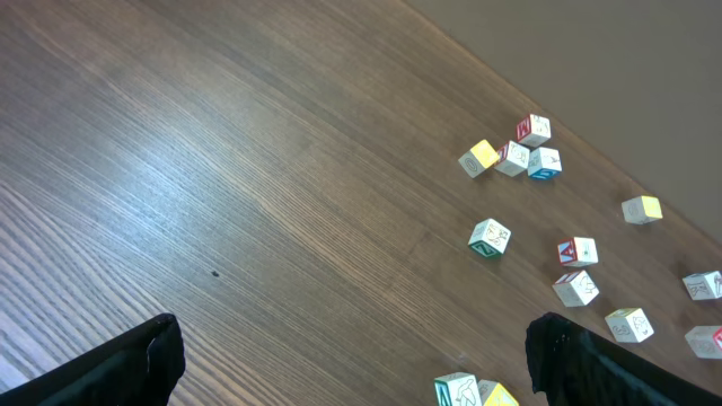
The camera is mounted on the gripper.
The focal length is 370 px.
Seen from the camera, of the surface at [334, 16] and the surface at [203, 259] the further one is the surface at [334, 16].
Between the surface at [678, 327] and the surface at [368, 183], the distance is 45 cm.
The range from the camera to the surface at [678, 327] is 47 cm.
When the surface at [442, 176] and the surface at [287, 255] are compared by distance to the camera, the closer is the surface at [287, 255].
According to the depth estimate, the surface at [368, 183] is 42 cm from the camera.
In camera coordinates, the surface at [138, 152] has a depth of 36 cm.
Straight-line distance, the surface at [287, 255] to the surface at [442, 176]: 21 cm.
